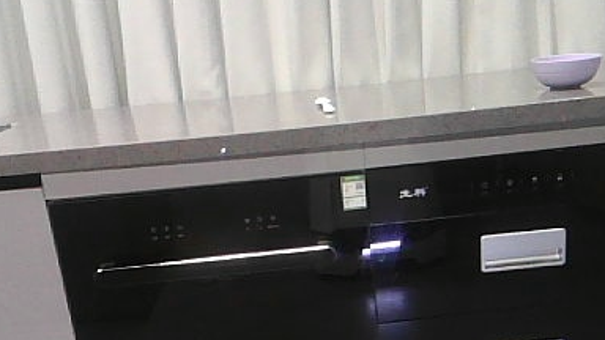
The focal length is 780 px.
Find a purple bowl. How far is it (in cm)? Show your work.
Pixel: (560, 71)
Opposite edges: (533, 71), (596, 71)
Size in the image = 596 - 533 = 63 px
Actual size: about 12.1 cm
Depth = focal length * actual size / size in the image = 780 * 12.1 / 63 = 149.8 cm
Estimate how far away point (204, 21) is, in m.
1.93
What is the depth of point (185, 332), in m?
1.50
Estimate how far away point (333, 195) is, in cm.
143.7
